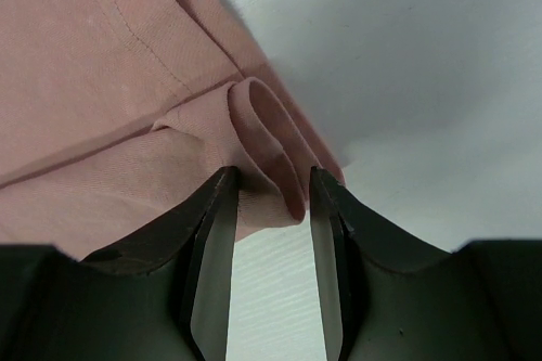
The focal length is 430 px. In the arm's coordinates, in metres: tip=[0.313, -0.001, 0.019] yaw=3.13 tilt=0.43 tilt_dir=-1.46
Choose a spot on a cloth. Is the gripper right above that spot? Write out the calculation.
Cloth: pixel (98, 81)
Where the gripper would land: (271, 177)
Offset right in the picture ≈ -0.065 m
Offset up in the picture ≈ 0.029 m
Picture right, in the arm's axes = (cos(yaw), sin(yaw)) = (cos(3.13), sin(3.13)) = (-1.000, 0.012)
Picture up, in the arm's axes = (-sin(yaw), cos(yaw)) = (-0.012, -1.000)
Move = offset right × picture right + offset up × picture up = -0.065 × (-1.000, 0.012) + 0.029 × (-0.012, -1.000) = (0.065, -0.030) m
Goal = tip + move = (0.313, -0.001) + (0.065, -0.030) = (0.378, -0.031) m
Distance to move = √(0.065² + (-0.030)²) = 0.072 m
Lined up (within 0.02 m)? 0.072 ≥ 0.02, so no
